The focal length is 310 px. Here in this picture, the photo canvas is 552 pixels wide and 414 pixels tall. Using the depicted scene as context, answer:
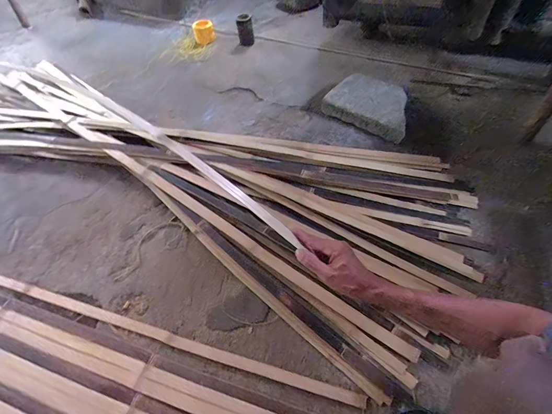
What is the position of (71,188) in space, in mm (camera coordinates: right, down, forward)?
(-637, -58, 955)

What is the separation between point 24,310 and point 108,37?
1457 mm

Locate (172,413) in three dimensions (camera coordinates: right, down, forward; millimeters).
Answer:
(-196, 389, 577)

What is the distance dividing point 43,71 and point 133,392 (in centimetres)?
146.1

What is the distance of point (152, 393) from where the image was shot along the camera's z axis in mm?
598

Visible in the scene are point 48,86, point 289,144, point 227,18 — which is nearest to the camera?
point 289,144

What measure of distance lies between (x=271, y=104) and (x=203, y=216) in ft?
1.804

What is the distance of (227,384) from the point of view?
1.974ft

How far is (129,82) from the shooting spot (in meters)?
1.334

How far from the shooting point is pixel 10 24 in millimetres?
1843

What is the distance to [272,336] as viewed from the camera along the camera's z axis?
649 mm

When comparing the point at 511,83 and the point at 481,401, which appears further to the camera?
the point at 511,83

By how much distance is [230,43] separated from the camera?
1.462 metres

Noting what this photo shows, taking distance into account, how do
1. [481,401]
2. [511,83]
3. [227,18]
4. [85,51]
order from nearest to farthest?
1. [481,401]
2. [511,83]
3. [85,51]
4. [227,18]

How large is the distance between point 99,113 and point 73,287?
657 mm

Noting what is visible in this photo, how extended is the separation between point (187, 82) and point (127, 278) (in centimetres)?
87.2

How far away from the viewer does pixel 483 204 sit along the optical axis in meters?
0.788

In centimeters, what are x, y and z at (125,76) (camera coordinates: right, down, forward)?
(-67.0, -58.0, 136.0)

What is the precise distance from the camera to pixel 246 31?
1.434m

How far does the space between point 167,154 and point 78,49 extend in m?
1.095

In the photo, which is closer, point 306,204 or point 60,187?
point 306,204

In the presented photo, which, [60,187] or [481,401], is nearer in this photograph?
[481,401]

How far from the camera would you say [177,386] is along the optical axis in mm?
605
